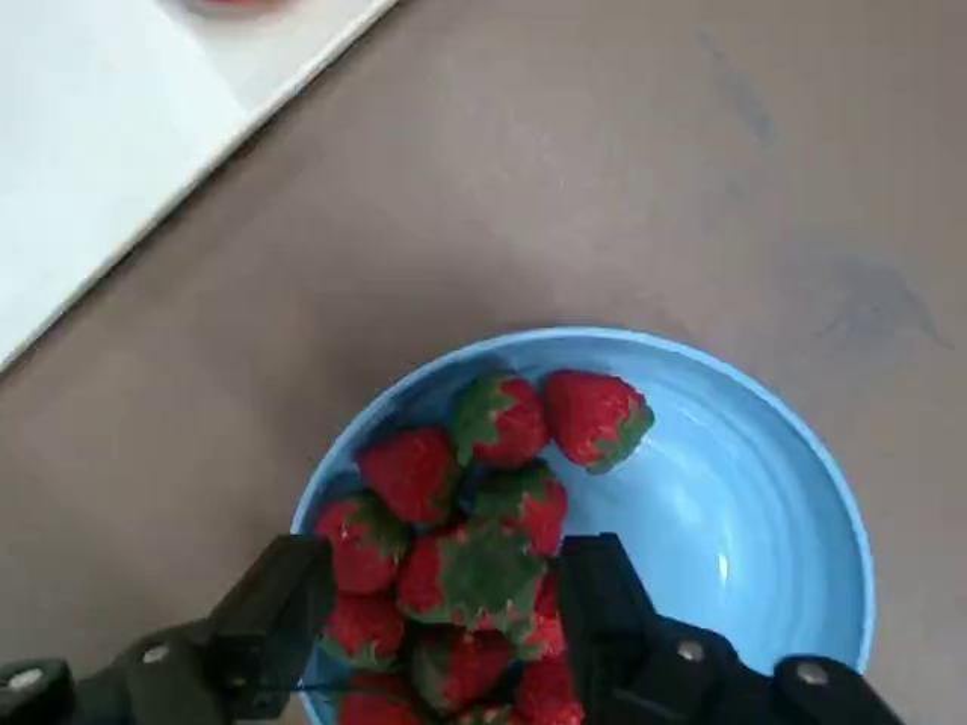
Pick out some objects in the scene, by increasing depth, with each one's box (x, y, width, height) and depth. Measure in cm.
red strawberry: [397, 521, 150, 110], 16.6 cm
red strawberry: [452, 372, 98, 96], 17.7 cm
red strawberry: [542, 370, 112, 103], 17.9 cm
red strawberry: [474, 461, 94, 95], 18.4 cm
red strawberry: [357, 427, 102, 99], 18.5 cm
red strawberry: [316, 491, 93, 103], 18.6 cm
red strawberry: [509, 569, 58, 91], 18.7 cm
red strawberry: [322, 594, 83, 77], 19.3 cm
red strawberry: [409, 628, 105, 86], 19.4 cm
white tray: [0, 0, 396, 369], 19.7 cm
red strawberry: [517, 657, 66, 68], 19.9 cm
blue bowl: [292, 328, 583, 344], 21.0 cm

